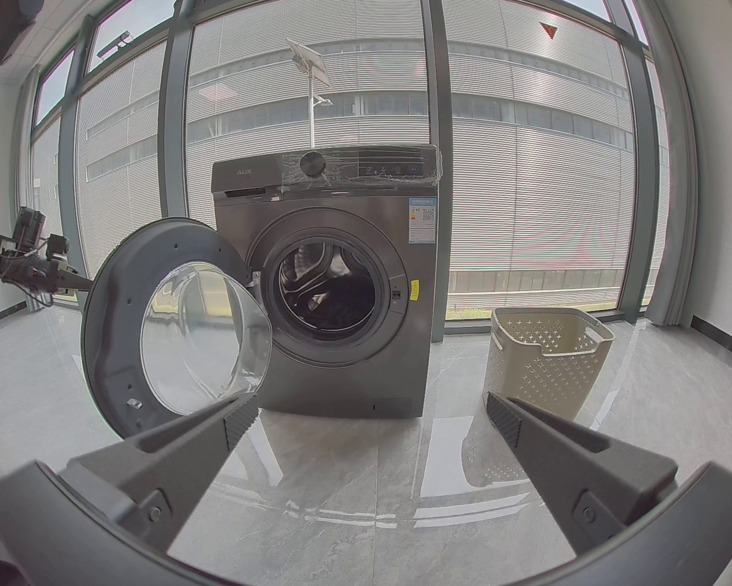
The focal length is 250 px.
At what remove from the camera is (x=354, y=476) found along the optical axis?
0.600 m

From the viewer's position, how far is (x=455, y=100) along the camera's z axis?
35.59 inches

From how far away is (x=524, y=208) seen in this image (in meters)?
1.090

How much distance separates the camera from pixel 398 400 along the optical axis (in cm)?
74.9

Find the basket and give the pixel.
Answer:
(544, 354)

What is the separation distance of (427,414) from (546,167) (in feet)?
4.297

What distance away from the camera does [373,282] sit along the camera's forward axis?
0.628 metres

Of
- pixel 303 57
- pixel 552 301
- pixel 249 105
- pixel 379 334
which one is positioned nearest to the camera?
pixel 379 334

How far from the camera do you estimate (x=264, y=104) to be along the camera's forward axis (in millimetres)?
1009

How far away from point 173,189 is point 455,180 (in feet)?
4.998

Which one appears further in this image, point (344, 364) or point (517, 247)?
point (517, 247)

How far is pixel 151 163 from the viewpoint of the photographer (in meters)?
1.101

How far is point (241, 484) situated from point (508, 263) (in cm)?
146.6

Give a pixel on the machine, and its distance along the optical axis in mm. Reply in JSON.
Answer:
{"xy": [337, 277], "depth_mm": 689}

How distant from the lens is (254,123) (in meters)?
1.049

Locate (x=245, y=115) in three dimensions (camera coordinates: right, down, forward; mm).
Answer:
(-654, -941, 1032)

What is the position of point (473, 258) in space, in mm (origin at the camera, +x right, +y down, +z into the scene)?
(555, -171, 1200)

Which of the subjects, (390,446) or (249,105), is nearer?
(390,446)

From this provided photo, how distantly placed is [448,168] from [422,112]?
350mm
